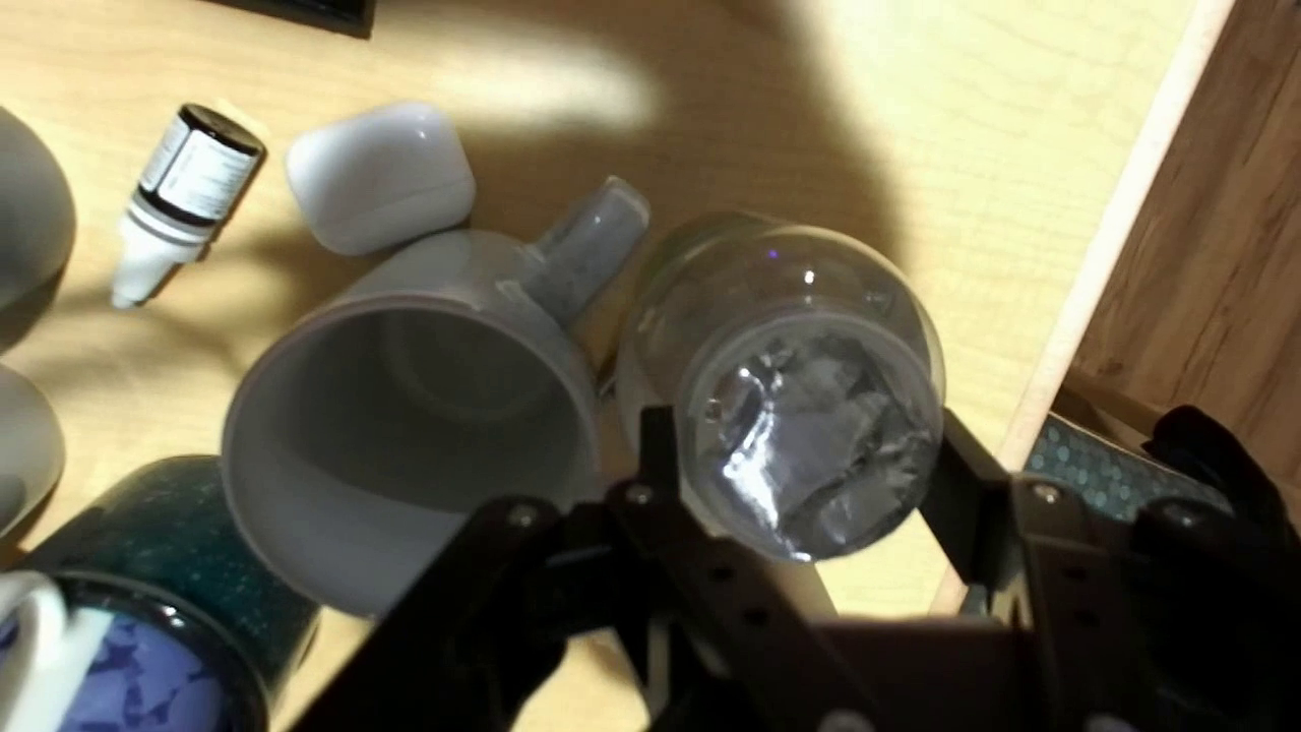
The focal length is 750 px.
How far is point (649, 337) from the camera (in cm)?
18.3
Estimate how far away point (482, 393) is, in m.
0.291
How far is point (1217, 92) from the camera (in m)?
1.165
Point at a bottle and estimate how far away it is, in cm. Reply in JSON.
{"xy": [200, 169], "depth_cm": 23.5}
